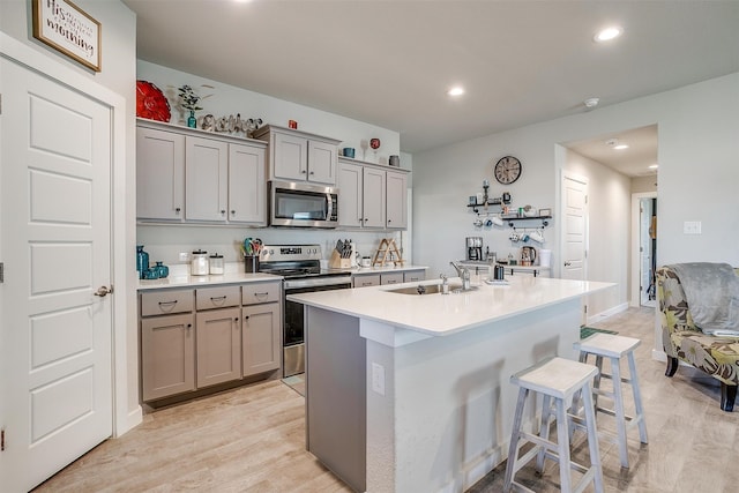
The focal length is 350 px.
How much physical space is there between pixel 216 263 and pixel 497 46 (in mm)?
2961

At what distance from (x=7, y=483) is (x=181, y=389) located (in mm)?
1041

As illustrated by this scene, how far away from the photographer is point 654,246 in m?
7.04

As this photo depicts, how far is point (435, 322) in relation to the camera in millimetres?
1328

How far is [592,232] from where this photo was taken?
18.0ft

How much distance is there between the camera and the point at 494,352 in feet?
6.35

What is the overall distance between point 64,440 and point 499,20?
3.67 m

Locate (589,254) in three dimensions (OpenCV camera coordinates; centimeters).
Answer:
(330, 12, 533)

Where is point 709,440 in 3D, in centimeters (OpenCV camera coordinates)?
(208, 119, 217)

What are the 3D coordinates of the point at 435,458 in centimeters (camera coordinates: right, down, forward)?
(30, 97, 162)

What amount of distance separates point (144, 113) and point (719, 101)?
5.08 m

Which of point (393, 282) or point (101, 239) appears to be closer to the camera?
point (101, 239)

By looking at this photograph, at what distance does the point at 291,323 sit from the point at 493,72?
9.62 feet

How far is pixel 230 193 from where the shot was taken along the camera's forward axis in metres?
3.21

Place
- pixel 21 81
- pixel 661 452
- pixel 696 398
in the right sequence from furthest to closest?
pixel 696 398 → pixel 661 452 → pixel 21 81

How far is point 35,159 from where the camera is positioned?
5.79 ft

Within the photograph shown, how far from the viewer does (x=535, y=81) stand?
11.1 feet

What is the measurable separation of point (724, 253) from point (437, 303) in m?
3.28

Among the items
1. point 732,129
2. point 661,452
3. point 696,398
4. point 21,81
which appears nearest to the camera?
point 21,81

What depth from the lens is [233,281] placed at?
2.87 m

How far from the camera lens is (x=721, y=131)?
10.8 feet

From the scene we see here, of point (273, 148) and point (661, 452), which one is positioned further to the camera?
point (273, 148)

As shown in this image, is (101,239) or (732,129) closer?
(101,239)
